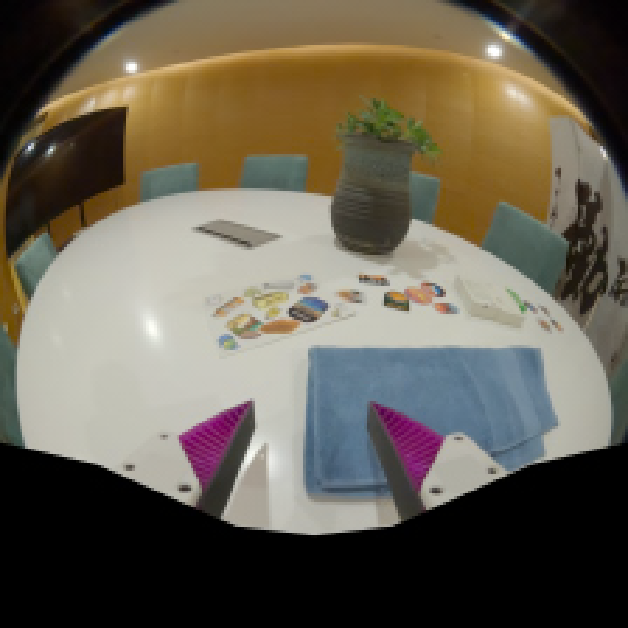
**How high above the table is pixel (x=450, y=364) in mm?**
Relative to the table, the height of pixel (x=450, y=364) is 17 mm.

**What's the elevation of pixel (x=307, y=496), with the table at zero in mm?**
Relative to the table, the height of pixel (x=307, y=496) is 0 mm.

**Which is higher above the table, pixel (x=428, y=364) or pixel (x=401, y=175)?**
Of pixel (x=428, y=364) and pixel (x=401, y=175), pixel (x=401, y=175) is higher.

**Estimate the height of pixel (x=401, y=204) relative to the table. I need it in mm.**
Measured up from the table, pixel (x=401, y=204) is at 138 mm.

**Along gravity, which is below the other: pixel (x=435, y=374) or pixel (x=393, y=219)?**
The one that's lower is pixel (x=435, y=374).

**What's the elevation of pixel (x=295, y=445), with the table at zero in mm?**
Relative to the table, the height of pixel (x=295, y=445) is 0 mm.

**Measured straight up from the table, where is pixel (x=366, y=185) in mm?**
Pixel (x=366, y=185) is 170 mm above the table.

